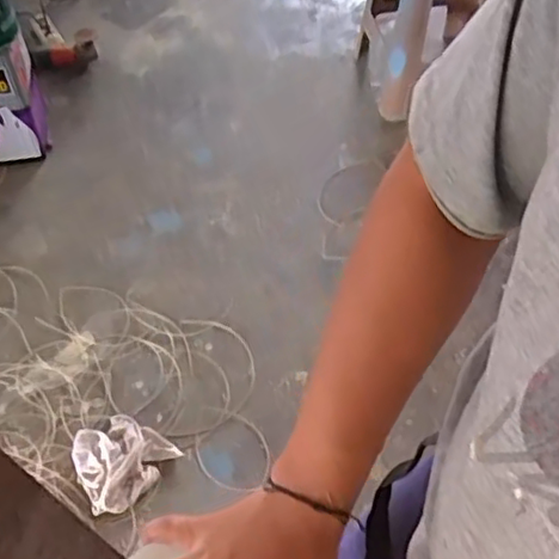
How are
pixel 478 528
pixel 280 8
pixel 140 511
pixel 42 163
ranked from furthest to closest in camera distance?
pixel 280 8, pixel 42 163, pixel 140 511, pixel 478 528

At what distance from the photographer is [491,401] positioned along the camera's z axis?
0.321m

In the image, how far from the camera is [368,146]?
2069mm

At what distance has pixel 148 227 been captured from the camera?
1805mm

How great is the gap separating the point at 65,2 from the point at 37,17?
0.201 m

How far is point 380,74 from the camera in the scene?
2.228m

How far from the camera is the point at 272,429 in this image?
1465mm

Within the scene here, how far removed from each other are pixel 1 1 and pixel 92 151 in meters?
0.466

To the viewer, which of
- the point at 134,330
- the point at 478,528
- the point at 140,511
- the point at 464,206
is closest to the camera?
the point at 478,528

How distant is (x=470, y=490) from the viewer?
0.342 m

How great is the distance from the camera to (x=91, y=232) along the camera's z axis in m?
1.817

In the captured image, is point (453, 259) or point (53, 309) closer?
point (453, 259)

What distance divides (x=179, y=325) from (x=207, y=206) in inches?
14.97

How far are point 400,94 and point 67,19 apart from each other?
117.1 cm

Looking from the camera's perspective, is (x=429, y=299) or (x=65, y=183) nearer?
(x=429, y=299)

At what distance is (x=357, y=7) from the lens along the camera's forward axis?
8.223ft

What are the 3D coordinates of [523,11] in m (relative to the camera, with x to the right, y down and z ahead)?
(0.104, -0.114, 0.312)

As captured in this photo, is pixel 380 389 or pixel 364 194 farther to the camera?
pixel 364 194

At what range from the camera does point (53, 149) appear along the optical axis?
1.991m

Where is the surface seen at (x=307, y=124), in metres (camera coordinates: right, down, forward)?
(0.081, -0.448, 2.085)

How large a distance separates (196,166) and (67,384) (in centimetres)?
73.2

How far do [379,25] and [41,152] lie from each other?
1105 mm

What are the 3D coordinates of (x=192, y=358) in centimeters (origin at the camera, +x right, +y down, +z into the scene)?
(-19.3, 17.7, 157.9)
